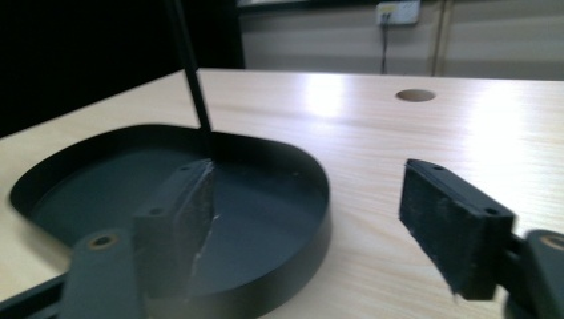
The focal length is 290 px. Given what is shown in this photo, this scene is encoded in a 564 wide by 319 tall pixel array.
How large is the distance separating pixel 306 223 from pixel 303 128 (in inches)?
6.50

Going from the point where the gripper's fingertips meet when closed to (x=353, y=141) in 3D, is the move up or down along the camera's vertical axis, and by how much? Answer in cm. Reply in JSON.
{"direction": "up", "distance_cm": 2.5}

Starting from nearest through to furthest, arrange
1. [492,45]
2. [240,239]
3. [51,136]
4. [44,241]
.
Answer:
[240,239] < [44,241] < [51,136] < [492,45]

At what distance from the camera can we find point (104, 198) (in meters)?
0.27

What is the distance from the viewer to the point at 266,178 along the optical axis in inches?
10.23

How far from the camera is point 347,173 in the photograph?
0.26 meters

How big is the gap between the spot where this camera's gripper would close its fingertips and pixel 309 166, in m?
0.12

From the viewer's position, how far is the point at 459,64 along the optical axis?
122.5 cm

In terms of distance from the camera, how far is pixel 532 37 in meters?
1.05

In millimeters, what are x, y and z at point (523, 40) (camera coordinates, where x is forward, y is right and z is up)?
(1068, 900, 442)

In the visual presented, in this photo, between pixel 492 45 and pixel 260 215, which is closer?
pixel 260 215

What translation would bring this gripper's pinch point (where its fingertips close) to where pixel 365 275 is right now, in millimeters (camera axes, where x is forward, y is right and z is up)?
(58, 41, -62)

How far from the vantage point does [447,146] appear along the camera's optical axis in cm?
27.8

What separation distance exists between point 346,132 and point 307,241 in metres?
0.19

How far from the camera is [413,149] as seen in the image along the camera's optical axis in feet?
0.92

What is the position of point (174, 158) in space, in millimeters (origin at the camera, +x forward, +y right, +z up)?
(317, -117, 0)

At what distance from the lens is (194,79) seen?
25.3 cm

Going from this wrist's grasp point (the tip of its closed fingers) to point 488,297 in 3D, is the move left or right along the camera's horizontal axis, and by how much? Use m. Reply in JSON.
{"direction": "right", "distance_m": 0.040}

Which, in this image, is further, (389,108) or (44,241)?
(389,108)

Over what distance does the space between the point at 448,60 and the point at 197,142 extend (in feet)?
4.28

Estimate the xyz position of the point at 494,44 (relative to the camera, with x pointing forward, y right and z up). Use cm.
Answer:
(112.5, 83.4, 45.0)

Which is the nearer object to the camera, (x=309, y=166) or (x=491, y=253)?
(x=491, y=253)

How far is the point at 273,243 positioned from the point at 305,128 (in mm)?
182

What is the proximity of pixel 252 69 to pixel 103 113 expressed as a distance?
1415 millimetres

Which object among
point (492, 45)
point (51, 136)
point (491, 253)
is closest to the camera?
point (491, 253)

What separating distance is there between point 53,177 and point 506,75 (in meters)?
1.46

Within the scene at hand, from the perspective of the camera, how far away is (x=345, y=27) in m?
1.39
